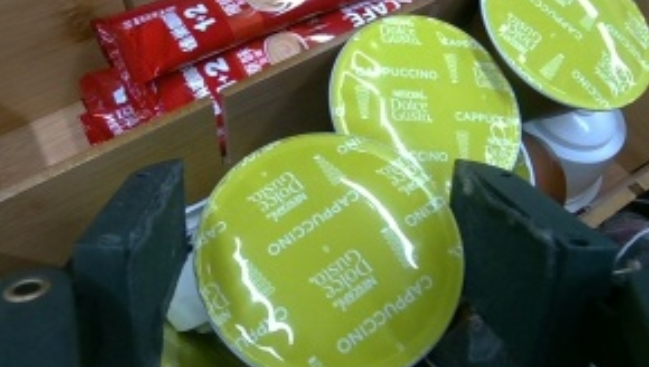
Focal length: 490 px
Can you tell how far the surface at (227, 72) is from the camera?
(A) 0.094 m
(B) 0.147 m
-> B
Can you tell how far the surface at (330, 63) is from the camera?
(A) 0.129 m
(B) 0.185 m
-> A
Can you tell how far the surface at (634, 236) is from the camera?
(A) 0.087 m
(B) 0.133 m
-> B
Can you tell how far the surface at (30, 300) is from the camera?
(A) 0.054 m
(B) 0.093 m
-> A
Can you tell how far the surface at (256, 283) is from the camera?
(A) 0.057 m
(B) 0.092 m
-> B
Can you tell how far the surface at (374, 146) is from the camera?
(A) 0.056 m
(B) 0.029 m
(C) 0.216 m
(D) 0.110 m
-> D
